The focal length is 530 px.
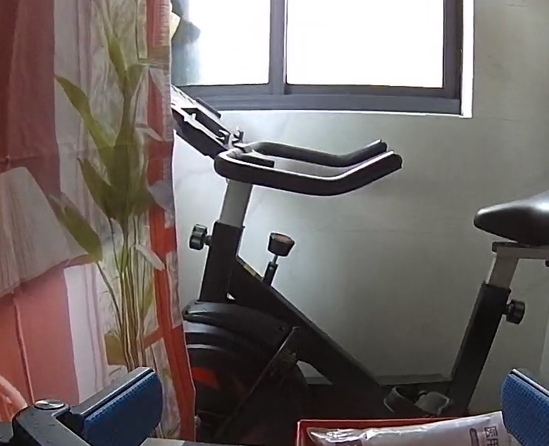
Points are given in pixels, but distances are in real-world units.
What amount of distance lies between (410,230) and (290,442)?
0.607 metres

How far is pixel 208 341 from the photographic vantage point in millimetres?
1127

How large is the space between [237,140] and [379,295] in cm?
56.4

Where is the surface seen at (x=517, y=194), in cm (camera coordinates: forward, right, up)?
(125.1, 62.1, 7.9)

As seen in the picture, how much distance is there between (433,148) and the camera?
4.176 feet

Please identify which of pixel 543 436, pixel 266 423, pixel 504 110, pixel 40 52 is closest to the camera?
pixel 543 436

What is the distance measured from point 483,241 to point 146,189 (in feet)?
2.864

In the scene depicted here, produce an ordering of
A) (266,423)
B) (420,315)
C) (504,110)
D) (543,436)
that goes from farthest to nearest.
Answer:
1. (420,315)
2. (504,110)
3. (266,423)
4. (543,436)

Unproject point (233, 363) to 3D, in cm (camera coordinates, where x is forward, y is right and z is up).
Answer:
(112.2, -9.3, -30.5)

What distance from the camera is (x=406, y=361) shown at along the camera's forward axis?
4.483 feet

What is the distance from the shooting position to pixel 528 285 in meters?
1.293

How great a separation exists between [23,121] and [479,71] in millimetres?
1094

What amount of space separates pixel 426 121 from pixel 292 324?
1.976ft

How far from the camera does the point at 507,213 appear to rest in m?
0.983

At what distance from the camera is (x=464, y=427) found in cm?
55.9

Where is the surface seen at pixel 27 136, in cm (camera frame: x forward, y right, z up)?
(50.9, -26.2, 9.3)

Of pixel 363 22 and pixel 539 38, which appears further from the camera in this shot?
pixel 363 22

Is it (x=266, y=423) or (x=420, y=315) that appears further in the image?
(x=420, y=315)

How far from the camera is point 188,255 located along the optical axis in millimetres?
1348

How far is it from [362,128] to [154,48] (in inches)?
24.60

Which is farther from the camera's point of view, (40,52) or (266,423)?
(266,423)

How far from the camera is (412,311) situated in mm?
1343

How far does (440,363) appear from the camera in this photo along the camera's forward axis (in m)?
1.350
